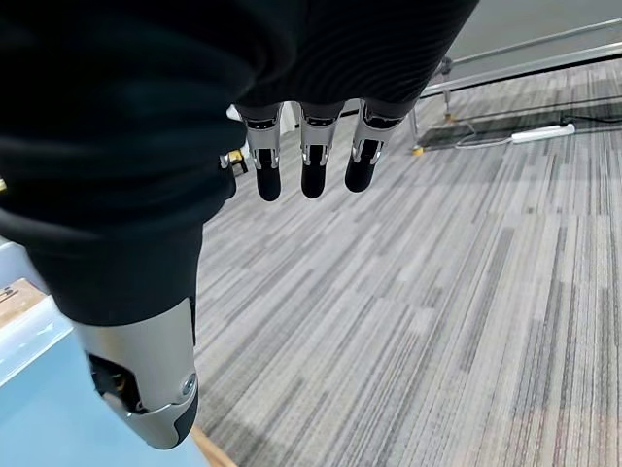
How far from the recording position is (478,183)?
4.447 ft

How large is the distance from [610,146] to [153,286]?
180.1 centimetres

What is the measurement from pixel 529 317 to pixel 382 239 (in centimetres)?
57.4

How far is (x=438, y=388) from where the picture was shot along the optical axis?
685 mm

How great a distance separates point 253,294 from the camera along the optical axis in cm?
122.5

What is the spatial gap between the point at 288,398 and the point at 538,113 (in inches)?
80.35

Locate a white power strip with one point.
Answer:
(539, 134)

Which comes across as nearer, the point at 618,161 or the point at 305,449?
the point at 305,449

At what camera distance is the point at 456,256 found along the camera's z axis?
1.024 meters

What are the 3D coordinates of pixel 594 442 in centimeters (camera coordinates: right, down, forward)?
(52.0, 33.8, 52.2)

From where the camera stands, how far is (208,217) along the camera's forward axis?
6.5 centimetres

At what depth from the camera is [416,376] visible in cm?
72.4

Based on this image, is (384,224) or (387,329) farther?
(384,224)

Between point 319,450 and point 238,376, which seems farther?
point 238,376

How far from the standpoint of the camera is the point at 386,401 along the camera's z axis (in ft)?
2.286

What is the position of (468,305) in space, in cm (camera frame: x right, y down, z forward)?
(47.3, 15.8, 84.4)

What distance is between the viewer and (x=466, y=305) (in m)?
0.848

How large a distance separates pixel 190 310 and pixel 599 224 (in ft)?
4.182
